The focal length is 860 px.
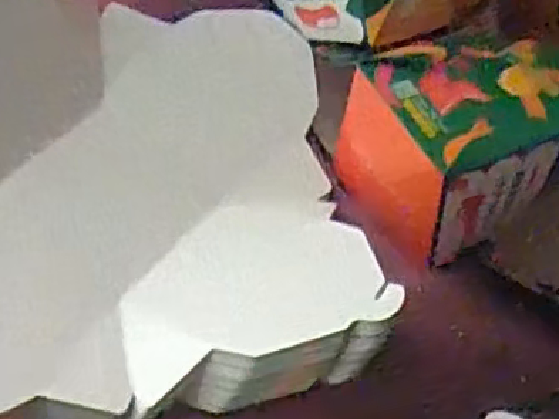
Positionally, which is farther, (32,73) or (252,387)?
(32,73)

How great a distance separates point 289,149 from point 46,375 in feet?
0.61

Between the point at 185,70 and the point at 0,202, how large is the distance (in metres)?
0.13

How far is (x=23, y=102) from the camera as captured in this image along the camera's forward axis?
0.45 metres

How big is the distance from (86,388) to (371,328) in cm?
12.7

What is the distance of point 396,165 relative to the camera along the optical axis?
0.47 meters

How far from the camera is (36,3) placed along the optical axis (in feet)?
1.50

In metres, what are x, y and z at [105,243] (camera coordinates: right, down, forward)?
(-0.086, 0.017, 0.432)

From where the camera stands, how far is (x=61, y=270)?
0.41m

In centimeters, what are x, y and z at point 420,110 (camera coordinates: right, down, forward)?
(7.0, -4.9, 42.1)

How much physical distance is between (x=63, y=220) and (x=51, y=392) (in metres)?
0.09

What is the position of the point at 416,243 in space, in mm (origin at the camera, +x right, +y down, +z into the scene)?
(75, 19, 466)

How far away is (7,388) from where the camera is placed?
1.204ft

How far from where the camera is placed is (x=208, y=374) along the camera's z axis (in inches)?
15.04

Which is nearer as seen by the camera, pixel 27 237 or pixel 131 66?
pixel 27 237

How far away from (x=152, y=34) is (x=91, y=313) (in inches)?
6.87

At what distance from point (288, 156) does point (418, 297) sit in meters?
0.11

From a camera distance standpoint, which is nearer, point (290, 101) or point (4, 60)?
point (4, 60)

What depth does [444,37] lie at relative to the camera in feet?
1.54

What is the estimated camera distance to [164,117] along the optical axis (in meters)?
0.48

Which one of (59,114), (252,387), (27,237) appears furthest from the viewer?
(59,114)

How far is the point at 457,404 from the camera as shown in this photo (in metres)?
0.46

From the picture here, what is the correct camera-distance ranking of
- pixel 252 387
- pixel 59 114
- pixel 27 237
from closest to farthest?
pixel 252 387 < pixel 27 237 < pixel 59 114
